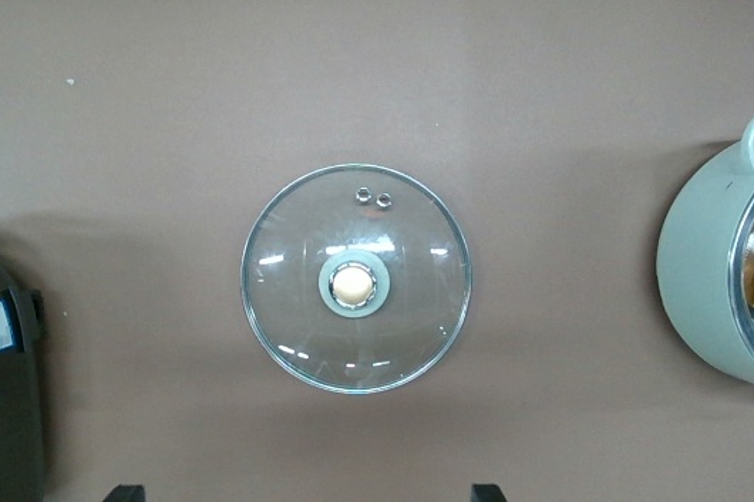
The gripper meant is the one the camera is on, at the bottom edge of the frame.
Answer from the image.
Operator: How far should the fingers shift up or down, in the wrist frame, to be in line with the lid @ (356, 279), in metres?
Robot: 0.040 metres up.
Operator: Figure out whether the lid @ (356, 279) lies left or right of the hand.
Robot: Right.
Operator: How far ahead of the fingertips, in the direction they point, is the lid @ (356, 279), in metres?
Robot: About 0.358 metres.
